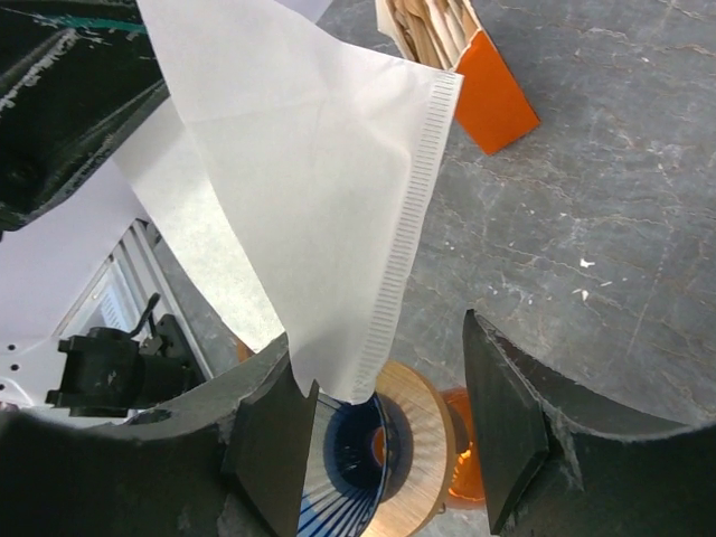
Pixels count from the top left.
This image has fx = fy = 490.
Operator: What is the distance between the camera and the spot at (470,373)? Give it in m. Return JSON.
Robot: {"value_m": 0.134}
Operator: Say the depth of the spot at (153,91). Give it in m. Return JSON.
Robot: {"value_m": 0.130}
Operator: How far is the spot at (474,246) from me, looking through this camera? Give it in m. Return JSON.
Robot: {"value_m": 0.424}
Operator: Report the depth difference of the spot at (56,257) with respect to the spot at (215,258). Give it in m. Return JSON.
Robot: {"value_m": 0.601}
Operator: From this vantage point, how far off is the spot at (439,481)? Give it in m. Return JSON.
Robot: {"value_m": 0.240}
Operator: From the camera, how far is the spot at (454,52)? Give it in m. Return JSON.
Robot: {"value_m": 0.362}
